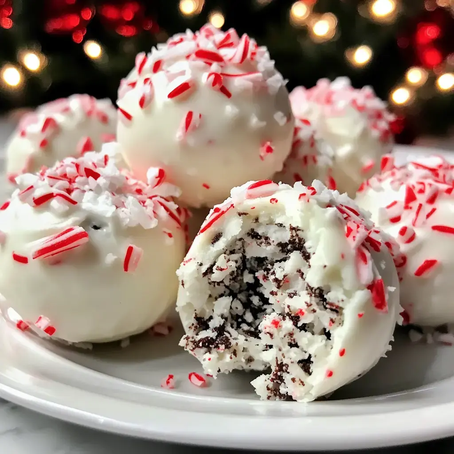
How wide must the gripper open to fit around the white chocolate truffle at [289, 289]? Reply in plain English. The span of the white chocolate truffle at [289, 289] from edge to edge is 3.8 centimetres.
Quick check: width of the red and white candy cane piece at [60, 243]? Reply in plain English. Side to side, the width of the red and white candy cane piece at [60, 243] is about 0.3 centimetres.
At what distance from the camera does the red and white candy cane piece at [60, 243] appear? Reply in plain English. Judging by eye, the red and white candy cane piece at [60, 243] is 14.6 centimetres from the camera.
What is the longest measurement of the red and white candy cane piece at [60, 243]? Reply in plain English. Along its longest axis, the red and white candy cane piece at [60, 243] measures 1.1 centimetres.
